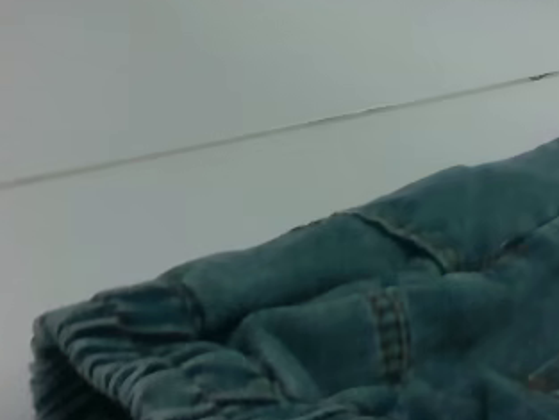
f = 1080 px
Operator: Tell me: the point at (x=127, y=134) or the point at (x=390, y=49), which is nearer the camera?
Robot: The point at (x=127, y=134)
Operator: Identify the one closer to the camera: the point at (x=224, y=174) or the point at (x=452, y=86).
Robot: The point at (x=224, y=174)
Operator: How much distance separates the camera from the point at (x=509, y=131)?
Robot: Roughly 50.9 centimeters
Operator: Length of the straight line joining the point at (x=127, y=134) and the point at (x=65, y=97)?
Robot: Roughly 5.1 centimeters
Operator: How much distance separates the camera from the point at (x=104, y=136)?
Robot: Roughly 47.0 centimeters
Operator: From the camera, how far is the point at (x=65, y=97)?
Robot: Roughly 50.6 centimeters
